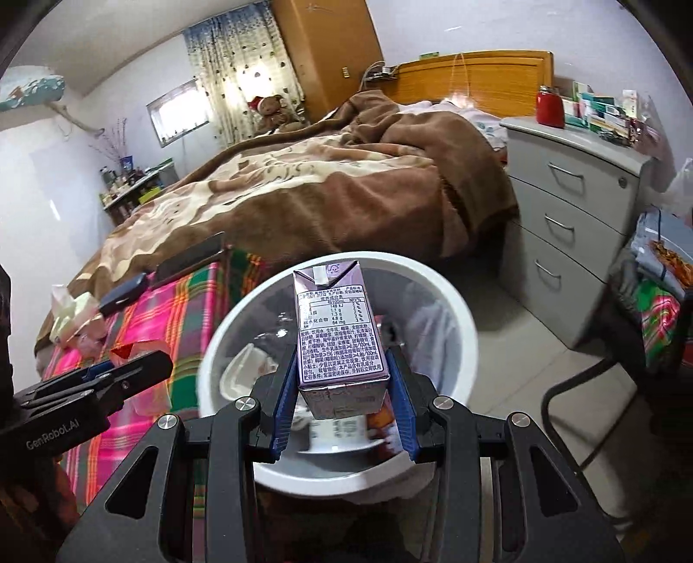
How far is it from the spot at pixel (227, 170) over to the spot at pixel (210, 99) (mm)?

1388 mm.

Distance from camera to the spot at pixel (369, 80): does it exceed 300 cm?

No.

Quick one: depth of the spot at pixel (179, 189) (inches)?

50.9 in.

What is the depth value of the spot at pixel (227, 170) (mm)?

1236 mm.

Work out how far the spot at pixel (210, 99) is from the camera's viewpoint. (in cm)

180.3 cm.

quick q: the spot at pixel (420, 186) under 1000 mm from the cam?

Yes.

